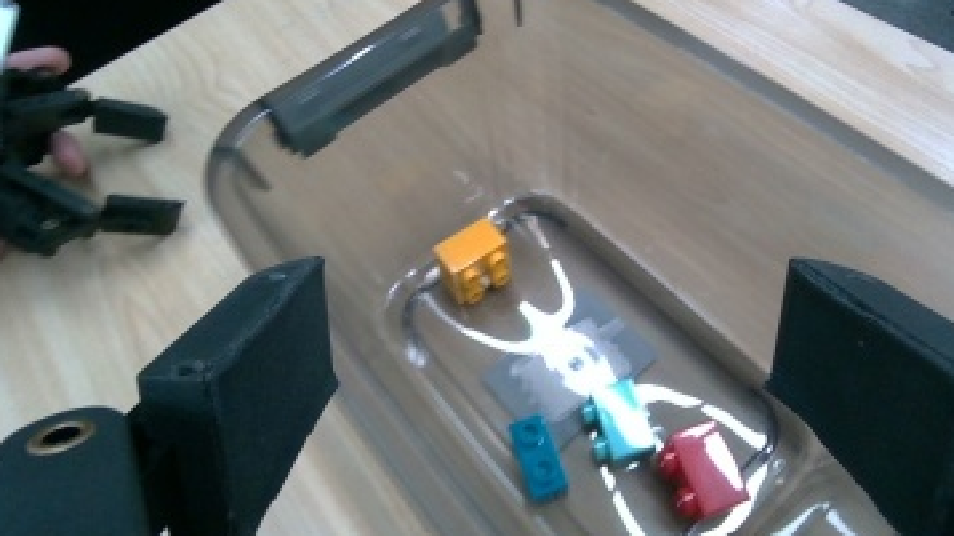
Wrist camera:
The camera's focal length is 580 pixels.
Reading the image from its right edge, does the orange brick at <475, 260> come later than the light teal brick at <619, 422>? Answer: Yes.
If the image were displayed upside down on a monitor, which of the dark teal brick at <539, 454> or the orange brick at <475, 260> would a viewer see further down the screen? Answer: The orange brick.
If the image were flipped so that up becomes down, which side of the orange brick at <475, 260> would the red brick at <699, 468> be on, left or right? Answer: Right.
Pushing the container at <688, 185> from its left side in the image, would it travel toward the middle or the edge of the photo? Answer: The edge.
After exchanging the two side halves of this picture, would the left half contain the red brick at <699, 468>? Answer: Yes.
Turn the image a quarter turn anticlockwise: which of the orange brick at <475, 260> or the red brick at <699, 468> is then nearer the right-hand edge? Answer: The red brick.
